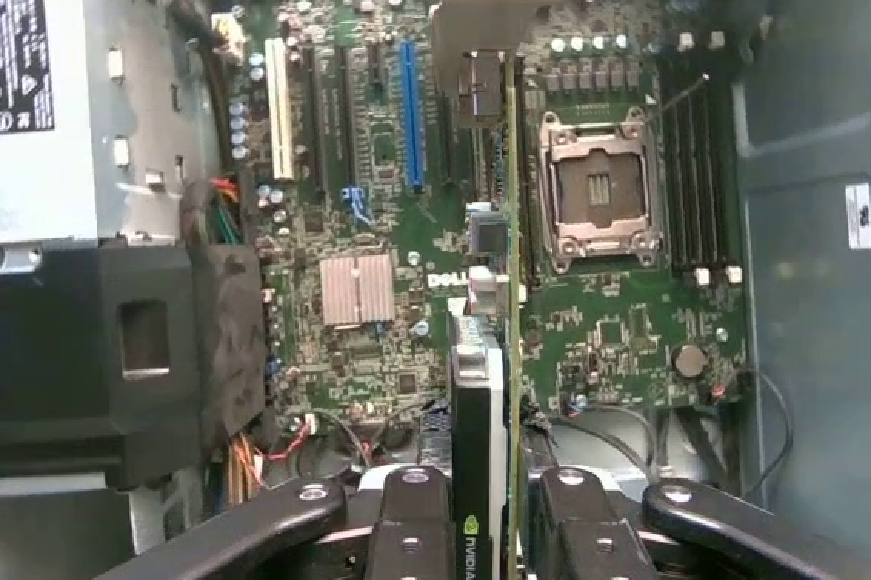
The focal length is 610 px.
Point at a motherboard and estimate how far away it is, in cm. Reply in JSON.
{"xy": [373, 206], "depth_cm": 38.4}
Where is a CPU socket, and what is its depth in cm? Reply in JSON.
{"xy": [599, 180], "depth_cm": 38.6}
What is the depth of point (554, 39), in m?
0.387
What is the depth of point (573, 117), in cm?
38.7
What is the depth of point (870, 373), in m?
0.279
